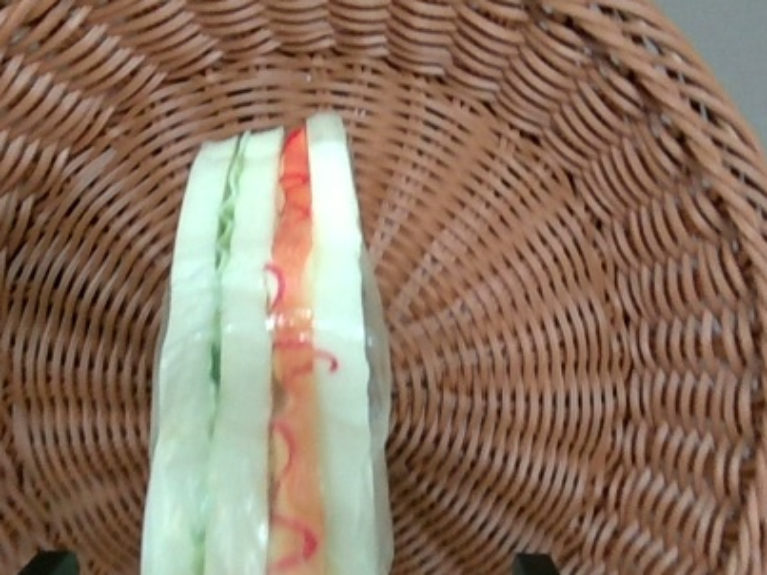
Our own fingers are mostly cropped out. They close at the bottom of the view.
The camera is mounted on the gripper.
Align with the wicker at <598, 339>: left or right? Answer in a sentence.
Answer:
To line up with the wicker at <598, 339>, the gripper must shift right.
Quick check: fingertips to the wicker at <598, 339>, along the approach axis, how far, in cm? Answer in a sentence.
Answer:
The approach depth from the fingertips to the wicker at <598, 339> is about 9.6 centimetres.
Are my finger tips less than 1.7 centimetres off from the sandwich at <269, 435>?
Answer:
Nope.
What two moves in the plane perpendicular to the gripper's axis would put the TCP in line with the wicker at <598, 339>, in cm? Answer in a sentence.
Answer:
The alignment correction needed for the wicker at <598, 339> in the gripper frame is 9.6 centimetres right and 3.4 centimetres up.
